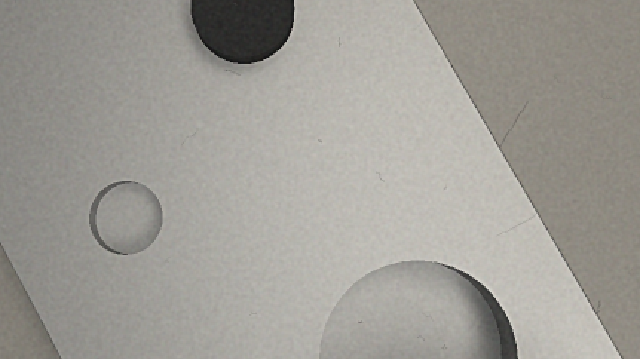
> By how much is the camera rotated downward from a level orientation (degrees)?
87
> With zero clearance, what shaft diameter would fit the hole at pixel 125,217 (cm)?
2
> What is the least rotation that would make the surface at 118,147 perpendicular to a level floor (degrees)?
90
